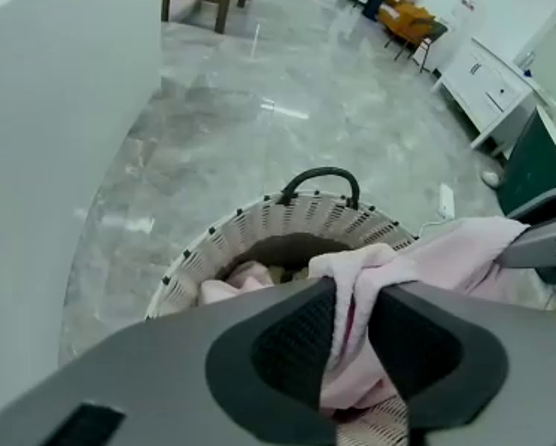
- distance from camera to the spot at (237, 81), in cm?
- About 100.9 centimetres
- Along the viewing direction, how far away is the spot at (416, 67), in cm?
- About 199.3 centimetres
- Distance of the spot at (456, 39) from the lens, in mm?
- About 1630 millimetres
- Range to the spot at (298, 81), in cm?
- About 113.5 centimetres
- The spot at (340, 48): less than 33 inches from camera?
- No
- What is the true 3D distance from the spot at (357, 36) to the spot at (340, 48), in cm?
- About 74.5 centimetres
